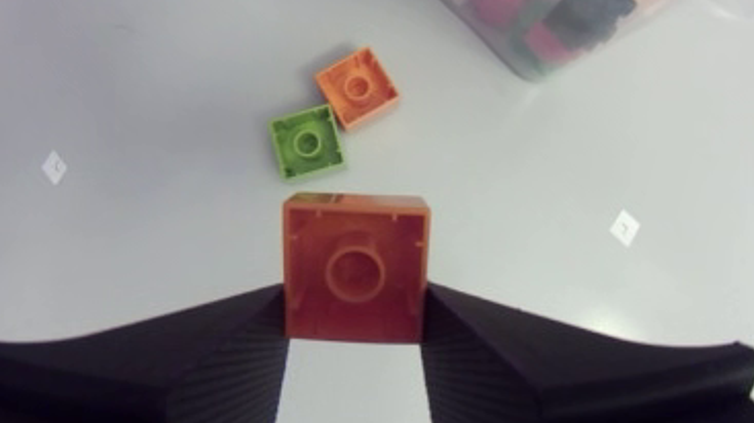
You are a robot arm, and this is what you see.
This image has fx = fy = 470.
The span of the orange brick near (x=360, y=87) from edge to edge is 3.3 centimeters.
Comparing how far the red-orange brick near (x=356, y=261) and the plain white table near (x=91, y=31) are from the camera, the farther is the plain white table.
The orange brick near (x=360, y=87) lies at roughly 23.6 centimeters from the camera.
